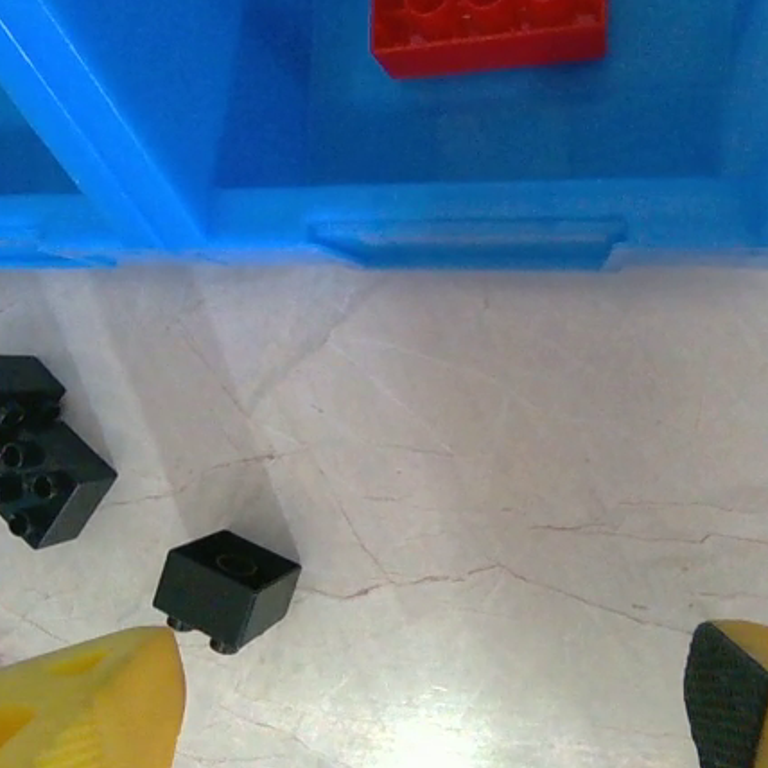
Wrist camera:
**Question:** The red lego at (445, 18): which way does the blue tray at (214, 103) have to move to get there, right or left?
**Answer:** right

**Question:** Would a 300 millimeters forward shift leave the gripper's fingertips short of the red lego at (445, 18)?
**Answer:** no

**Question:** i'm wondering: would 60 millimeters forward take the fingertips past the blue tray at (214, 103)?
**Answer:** no

